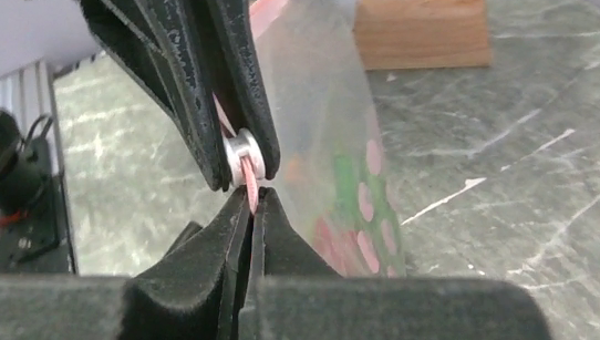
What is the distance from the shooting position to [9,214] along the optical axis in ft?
1.90

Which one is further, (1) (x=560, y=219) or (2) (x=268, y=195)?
(1) (x=560, y=219)

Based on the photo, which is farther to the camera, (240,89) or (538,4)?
(538,4)

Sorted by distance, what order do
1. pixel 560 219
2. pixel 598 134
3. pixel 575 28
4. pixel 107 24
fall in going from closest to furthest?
pixel 107 24
pixel 560 219
pixel 598 134
pixel 575 28

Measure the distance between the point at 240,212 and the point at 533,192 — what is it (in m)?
0.44

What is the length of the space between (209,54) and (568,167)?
46.6 centimetres

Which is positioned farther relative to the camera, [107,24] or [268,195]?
[107,24]

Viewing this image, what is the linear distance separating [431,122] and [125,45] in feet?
1.49

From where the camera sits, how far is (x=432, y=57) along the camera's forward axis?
1.990 ft

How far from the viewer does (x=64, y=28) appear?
77.2 cm

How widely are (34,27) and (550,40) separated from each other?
763 mm

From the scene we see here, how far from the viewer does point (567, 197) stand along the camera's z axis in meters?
0.47

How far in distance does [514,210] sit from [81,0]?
0.44 metres

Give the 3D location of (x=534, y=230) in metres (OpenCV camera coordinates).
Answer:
(0.217, 0.056, 0.462)

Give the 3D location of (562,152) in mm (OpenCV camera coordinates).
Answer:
(268, -19, 503)

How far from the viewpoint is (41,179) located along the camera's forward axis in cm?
60.3

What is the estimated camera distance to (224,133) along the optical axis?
0.438 feet

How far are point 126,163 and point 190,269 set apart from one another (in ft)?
1.88

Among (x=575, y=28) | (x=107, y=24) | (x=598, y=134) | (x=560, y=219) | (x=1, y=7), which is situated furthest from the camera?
(x=1, y=7)

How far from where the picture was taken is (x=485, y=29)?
608 millimetres

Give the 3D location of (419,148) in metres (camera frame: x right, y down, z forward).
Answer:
(0.131, -0.024, 0.540)

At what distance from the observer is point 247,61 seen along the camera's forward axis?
5.00 inches

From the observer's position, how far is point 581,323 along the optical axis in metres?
0.41
